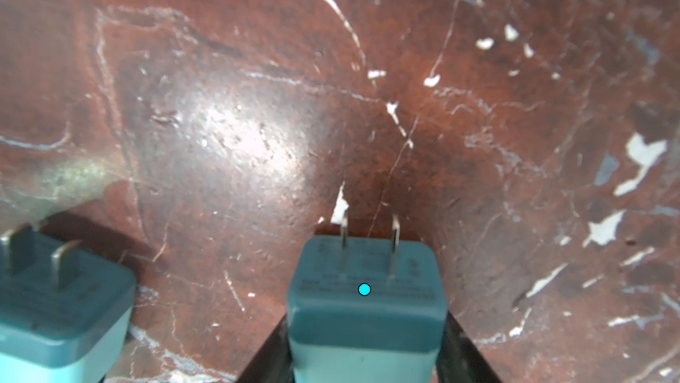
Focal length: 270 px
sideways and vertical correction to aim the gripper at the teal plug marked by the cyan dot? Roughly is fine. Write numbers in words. right by one millimetre and up by thirty-two millimetres
